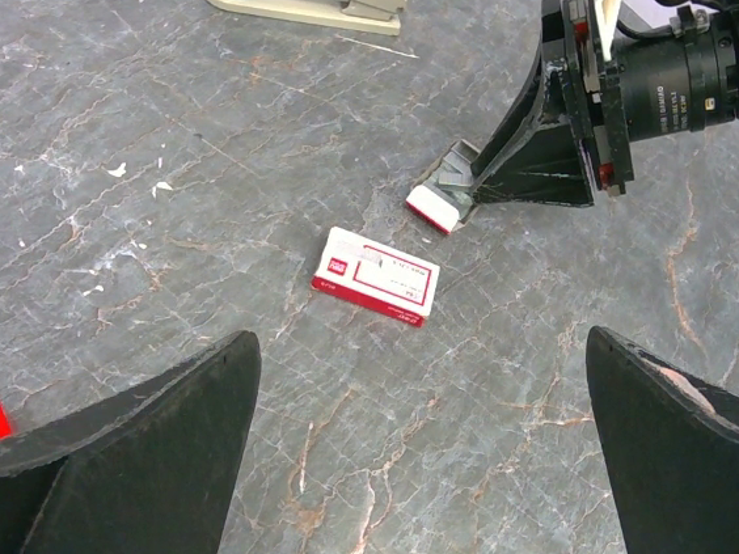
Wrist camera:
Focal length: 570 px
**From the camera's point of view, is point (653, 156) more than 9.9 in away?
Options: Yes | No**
Yes

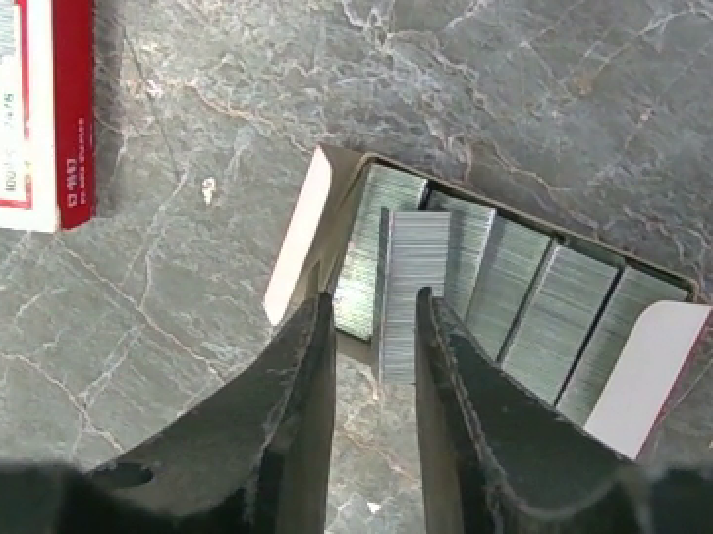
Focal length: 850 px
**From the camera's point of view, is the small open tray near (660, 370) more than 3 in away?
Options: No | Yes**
Yes

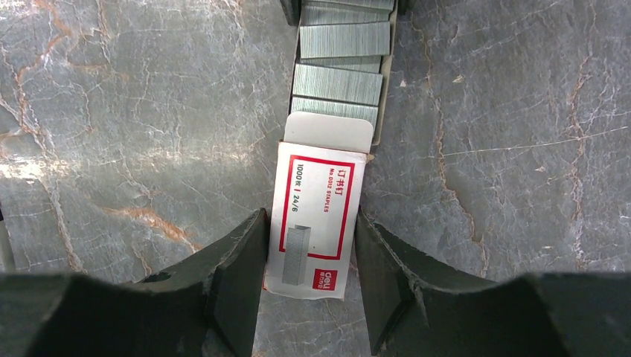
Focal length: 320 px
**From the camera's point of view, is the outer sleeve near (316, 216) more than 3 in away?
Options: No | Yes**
Yes

